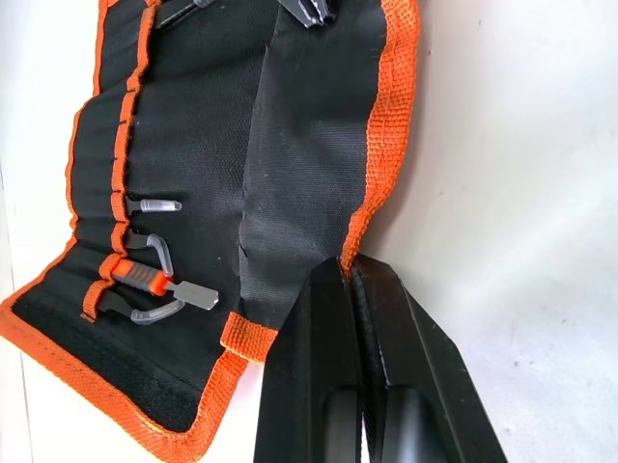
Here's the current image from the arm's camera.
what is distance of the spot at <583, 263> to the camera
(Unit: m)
0.069 meters
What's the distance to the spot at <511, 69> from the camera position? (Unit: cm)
7.9 centimeters
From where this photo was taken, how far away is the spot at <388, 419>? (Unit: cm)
5.7 centimeters
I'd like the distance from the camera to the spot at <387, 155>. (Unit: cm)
8.9 centimeters
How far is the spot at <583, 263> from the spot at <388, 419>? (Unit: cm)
4.6 centimeters
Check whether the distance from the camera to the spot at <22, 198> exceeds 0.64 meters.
no
